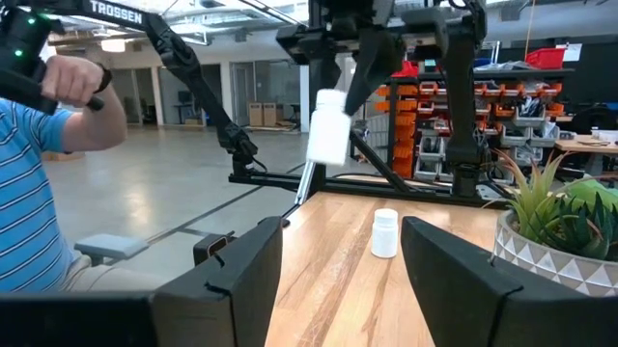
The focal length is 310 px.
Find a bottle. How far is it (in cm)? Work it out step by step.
Location: (331, 121)
Edge pixels: (324, 163), (336, 89)
Size in the image = √((336 - 324)² + (163 - 89)²) = 75 px
Actual size ≈ 7.2 cm
Depth = focal length × actual size / size in the image = 310 × 7.2 / 75 = 29.8 cm
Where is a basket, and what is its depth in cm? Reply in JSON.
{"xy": [546, 58], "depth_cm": 193.0}
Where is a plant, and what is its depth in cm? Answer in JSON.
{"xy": [567, 217], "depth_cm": 26.3}
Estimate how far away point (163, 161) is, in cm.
503.9
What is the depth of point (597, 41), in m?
3.42
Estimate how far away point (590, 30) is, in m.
3.67
